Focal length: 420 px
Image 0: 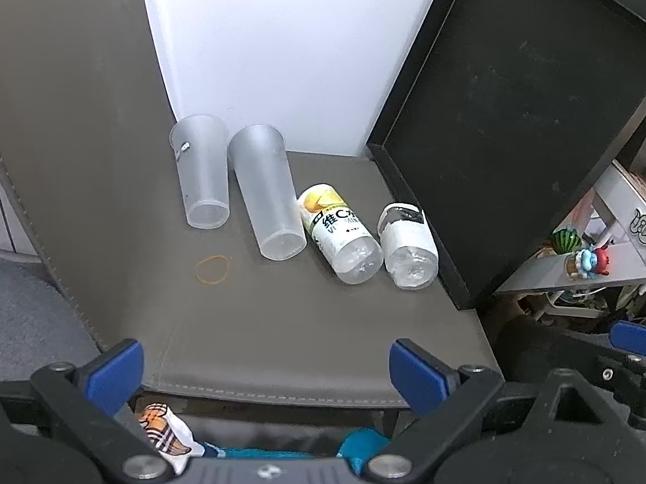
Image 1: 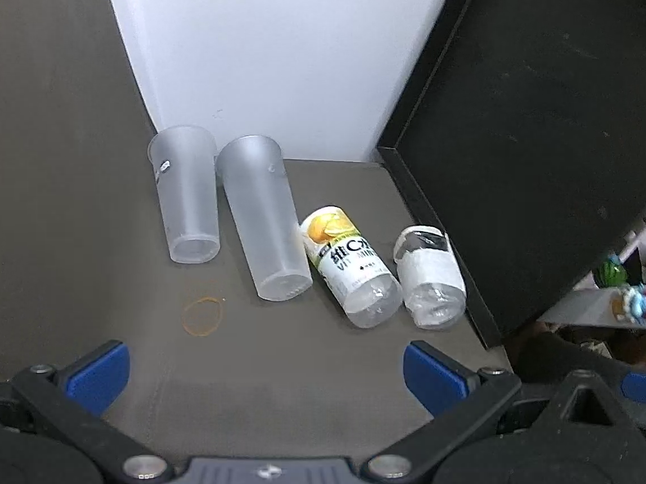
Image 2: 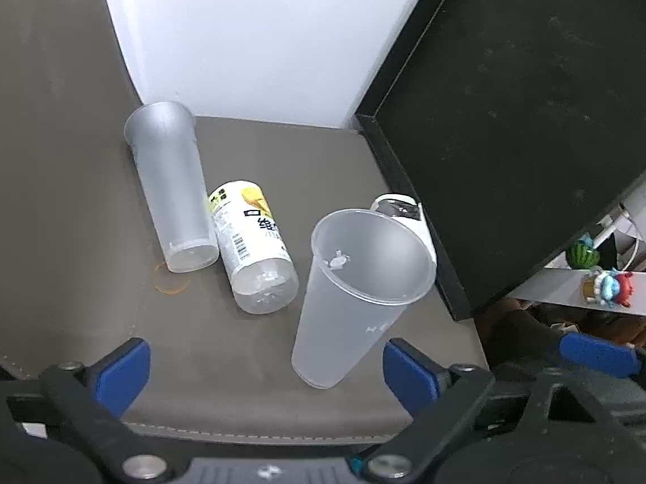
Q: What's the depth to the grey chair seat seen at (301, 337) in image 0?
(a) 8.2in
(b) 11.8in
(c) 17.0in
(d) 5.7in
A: (c) 17.0in
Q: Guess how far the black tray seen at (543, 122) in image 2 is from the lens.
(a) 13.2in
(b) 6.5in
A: (a) 13.2in
